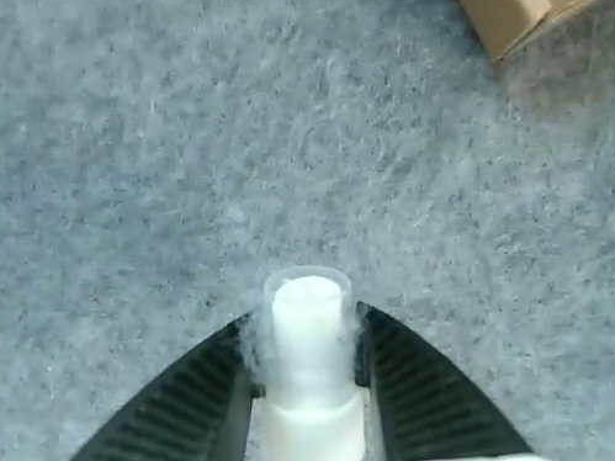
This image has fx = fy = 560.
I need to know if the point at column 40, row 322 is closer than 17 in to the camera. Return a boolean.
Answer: True
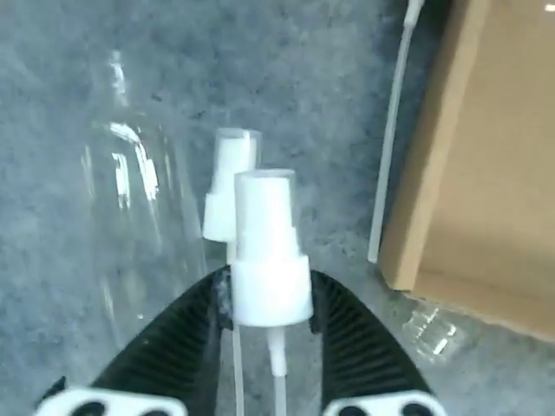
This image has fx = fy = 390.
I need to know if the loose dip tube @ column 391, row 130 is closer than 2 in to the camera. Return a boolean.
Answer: False
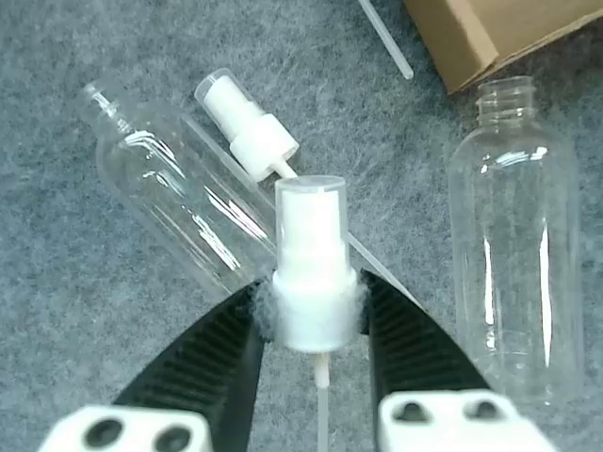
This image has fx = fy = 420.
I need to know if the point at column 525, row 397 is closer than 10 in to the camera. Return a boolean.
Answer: True
